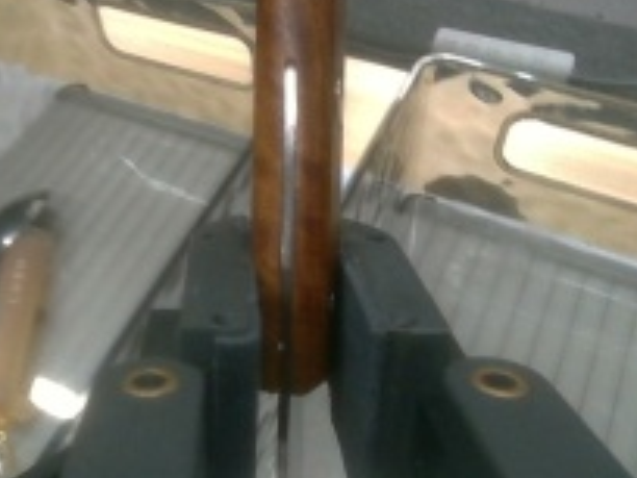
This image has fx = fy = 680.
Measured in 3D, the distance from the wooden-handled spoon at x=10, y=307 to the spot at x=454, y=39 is 133.1 cm.
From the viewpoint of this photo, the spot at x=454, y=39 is 144.4 cm away.
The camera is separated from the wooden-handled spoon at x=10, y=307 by 25.2 cm.
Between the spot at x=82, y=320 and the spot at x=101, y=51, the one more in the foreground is the spot at x=82, y=320.
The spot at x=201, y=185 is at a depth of 31.3 cm.
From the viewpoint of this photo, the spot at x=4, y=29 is 29.8 cm away.
